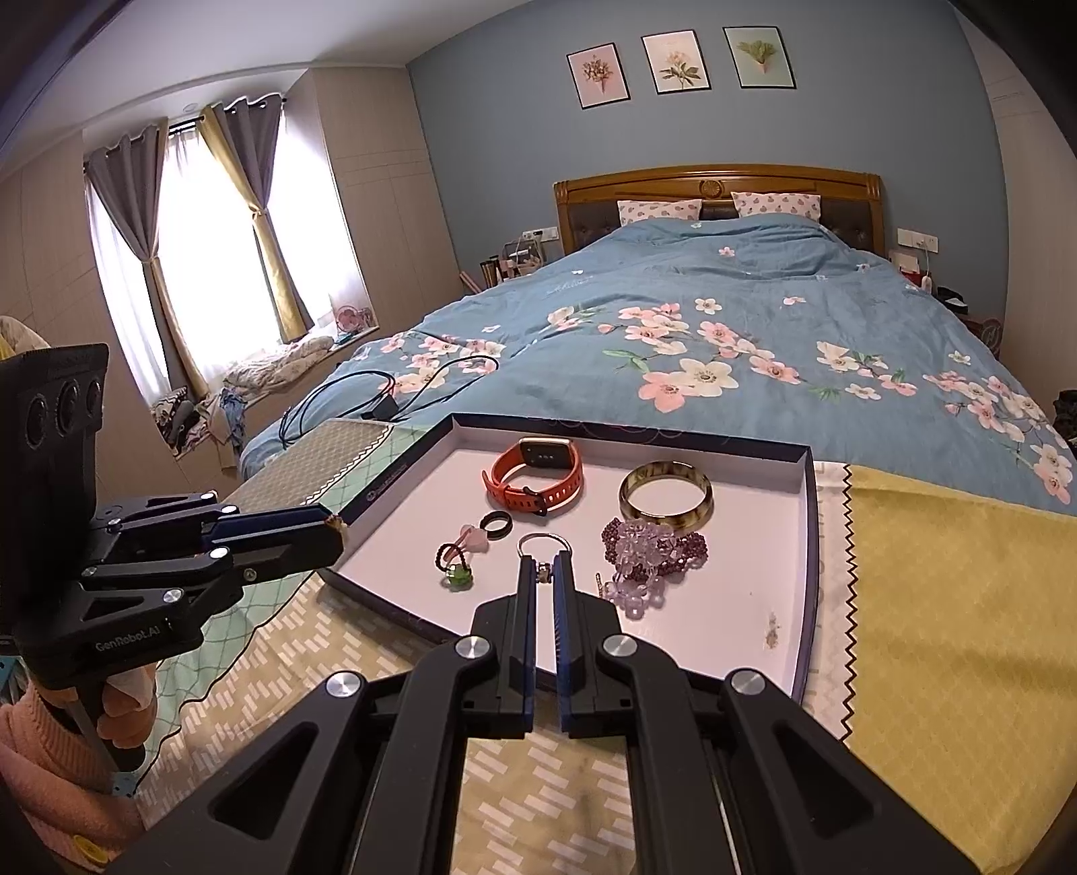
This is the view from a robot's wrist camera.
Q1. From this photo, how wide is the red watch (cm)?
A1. 6.9

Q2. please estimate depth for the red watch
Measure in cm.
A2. 31.7

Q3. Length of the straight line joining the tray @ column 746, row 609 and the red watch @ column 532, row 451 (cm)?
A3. 19.2

